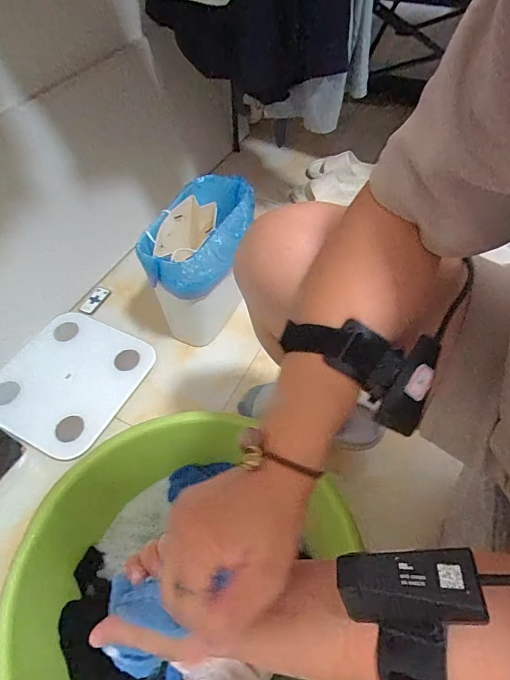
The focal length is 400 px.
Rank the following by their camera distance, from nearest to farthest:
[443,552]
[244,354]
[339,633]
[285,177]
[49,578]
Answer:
[443,552] → [339,633] → [49,578] → [244,354] → [285,177]

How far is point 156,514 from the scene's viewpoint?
67.1 centimetres

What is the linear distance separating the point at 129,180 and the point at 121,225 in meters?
0.17

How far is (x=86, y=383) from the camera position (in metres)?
0.84

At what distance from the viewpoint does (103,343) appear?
2.898 feet

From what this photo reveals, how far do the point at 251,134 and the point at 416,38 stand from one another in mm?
548

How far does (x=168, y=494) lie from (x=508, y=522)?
513 mm

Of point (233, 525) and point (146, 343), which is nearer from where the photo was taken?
point (233, 525)

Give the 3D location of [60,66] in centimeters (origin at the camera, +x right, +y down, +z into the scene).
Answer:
(-42.9, -60.3, 87.2)

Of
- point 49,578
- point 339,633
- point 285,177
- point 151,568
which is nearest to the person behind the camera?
point 339,633

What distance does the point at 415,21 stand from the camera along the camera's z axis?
1099mm

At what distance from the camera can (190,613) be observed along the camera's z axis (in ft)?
0.70

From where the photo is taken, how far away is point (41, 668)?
497 mm

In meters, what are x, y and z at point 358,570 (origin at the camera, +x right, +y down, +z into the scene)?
(0.056, 0.124, 0.214)

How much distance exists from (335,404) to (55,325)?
82.4cm

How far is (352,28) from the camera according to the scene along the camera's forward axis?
759 millimetres

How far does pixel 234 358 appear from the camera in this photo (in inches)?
34.03

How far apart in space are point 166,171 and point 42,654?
4.275 feet

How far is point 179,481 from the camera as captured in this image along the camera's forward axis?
70.4cm

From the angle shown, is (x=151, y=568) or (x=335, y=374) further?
(x=151, y=568)

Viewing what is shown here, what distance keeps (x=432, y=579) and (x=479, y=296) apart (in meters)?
0.26

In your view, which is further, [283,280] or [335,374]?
[283,280]

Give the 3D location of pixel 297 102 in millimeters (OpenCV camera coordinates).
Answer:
(95, -530, 883)
